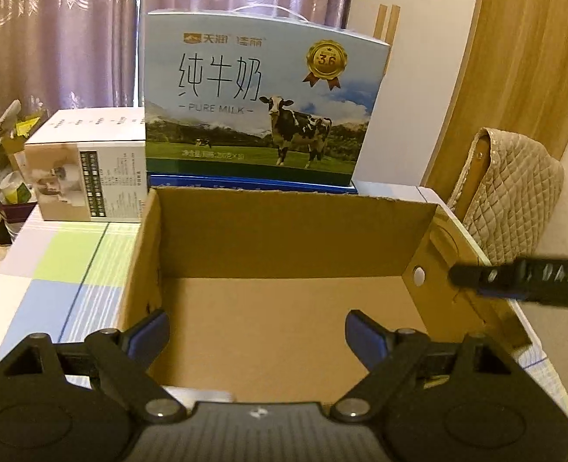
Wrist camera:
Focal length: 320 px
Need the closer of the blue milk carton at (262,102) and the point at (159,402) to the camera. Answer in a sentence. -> Between the point at (159,402) and the blue milk carton at (262,102), the nearer to the camera turns out to be the point at (159,402).
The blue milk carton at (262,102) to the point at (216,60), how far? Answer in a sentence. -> The point at (216,60) lies at a distance from the blue milk carton at (262,102) of about 7 centimeters.
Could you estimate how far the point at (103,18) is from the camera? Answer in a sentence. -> The point at (103,18) sits 97 centimeters from the camera.
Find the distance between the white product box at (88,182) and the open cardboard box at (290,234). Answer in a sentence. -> The vector from the white product box at (88,182) to the open cardboard box at (290,234) has a length of 28 centimeters.
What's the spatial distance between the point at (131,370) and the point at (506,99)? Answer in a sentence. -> The distance from the point at (131,370) to the point at (506,99) is 82 centimeters.
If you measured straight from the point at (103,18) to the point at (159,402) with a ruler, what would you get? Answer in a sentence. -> The point at (103,18) and the point at (159,402) are 148 centimeters apart.
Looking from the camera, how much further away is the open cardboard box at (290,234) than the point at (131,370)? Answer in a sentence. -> Taking the point at (131,370) as the reference, the open cardboard box at (290,234) is farther away by 29 centimeters.
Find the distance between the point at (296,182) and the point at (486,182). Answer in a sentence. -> The distance from the point at (296,182) to the point at (486,182) is 49 centimeters.
